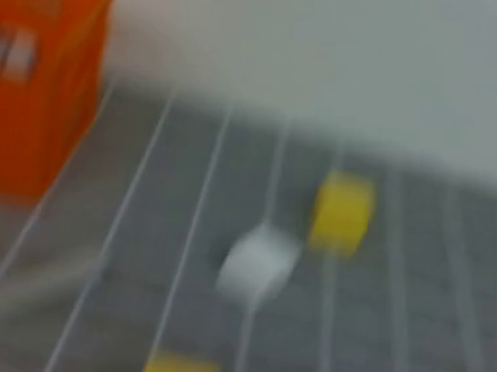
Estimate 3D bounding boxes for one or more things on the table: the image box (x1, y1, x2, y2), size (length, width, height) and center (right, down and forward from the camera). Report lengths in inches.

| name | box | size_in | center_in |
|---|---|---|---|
| white block | [217, 224, 303, 309] | [2.7, 1.4, 1.1] | [0.7, 1.8, 19.9] |

